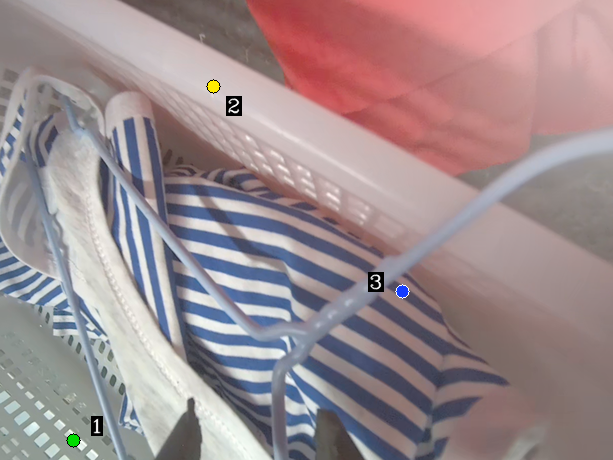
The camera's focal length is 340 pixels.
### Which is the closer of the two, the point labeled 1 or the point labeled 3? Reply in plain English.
The point labeled 3, I think.

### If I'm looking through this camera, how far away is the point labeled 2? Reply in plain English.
It's 3.9 inches away.

